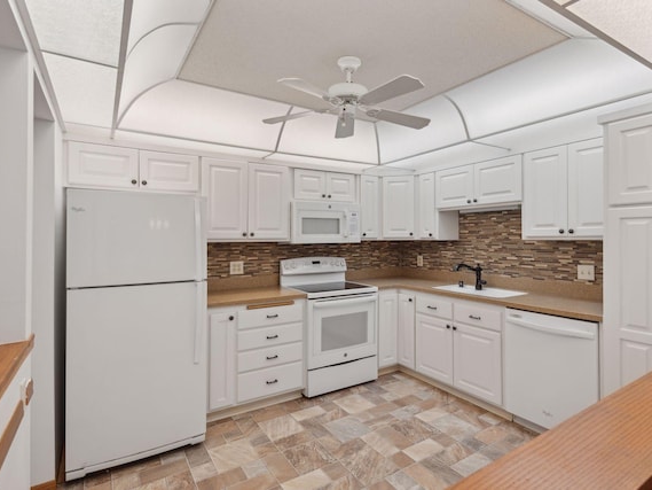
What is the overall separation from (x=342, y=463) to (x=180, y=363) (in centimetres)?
123

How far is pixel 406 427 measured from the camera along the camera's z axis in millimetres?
2726

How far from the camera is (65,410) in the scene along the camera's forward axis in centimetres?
224

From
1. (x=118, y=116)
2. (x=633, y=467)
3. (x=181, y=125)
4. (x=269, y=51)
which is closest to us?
(x=633, y=467)

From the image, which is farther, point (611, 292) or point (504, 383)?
point (504, 383)

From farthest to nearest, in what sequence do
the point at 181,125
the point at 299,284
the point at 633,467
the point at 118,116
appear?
the point at 299,284 > the point at 181,125 > the point at 118,116 > the point at 633,467

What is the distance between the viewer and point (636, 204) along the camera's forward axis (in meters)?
1.98

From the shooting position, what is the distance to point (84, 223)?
2.24 metres

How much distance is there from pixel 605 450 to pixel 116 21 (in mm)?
1969

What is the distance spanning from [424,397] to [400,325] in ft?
2.48

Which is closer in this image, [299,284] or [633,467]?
[633,467]

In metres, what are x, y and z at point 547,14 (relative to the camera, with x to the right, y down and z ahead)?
(1.01, -1.05, 1.66)

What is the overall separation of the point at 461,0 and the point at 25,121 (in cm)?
181

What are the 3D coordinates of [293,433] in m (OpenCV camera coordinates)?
(-0.23, 1.36, 2.70)

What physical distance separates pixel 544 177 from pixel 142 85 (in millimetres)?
2937

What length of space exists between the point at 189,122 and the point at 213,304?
146cm

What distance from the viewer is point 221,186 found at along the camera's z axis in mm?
3184

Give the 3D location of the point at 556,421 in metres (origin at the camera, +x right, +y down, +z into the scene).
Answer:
(1.54, 1.18, 2.42)

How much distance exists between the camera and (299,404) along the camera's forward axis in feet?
10.4

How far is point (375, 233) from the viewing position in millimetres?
4083

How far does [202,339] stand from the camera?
257 cm

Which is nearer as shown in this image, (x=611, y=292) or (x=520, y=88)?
(x=611, y=292)

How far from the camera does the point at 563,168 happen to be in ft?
8.86
